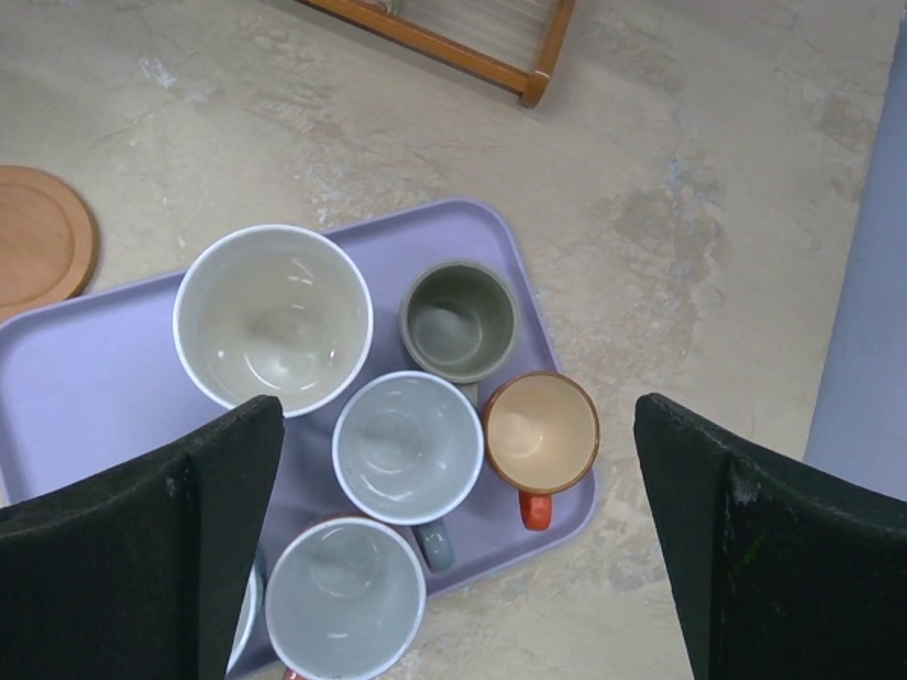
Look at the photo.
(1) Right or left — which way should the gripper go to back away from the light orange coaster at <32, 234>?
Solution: Right.
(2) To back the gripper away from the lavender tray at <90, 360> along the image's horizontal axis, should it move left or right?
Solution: Right.
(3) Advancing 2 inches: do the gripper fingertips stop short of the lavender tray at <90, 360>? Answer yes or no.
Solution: Yes.
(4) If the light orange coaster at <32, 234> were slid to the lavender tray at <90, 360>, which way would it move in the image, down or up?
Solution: Down.
